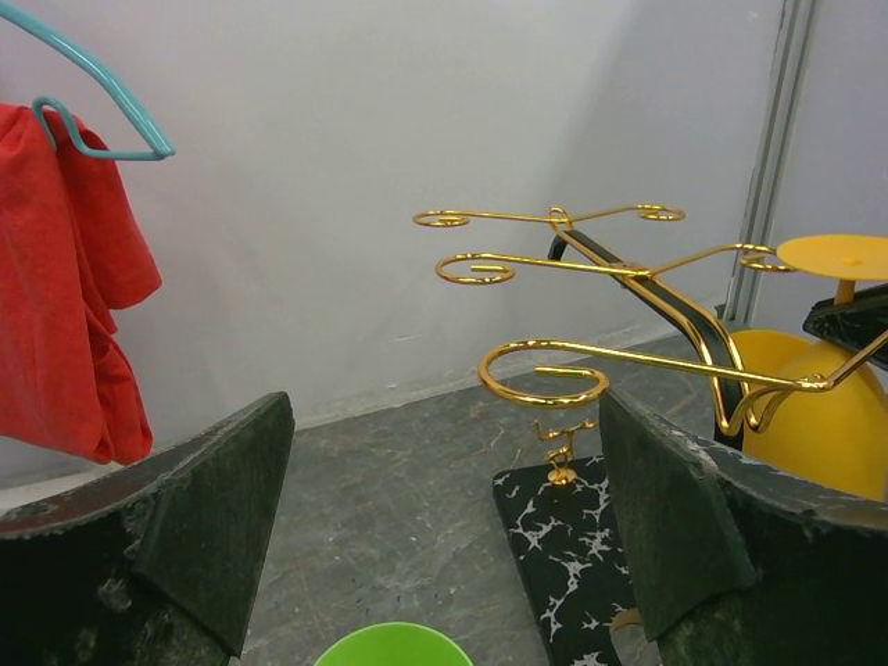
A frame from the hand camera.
Prompt: Say how far the tool tip is from the green bowl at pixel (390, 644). Measure in cm. Just the number.
Response: 17.5

Prompt: What lateral offset separates the red cloth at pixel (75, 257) from the gripper's fingertips, in cm?
Response: 22.3 left

Prompt: In gripper-forward terms, how far away is the red cloth from the tips, in cm? Just the number.
Response: 16.2

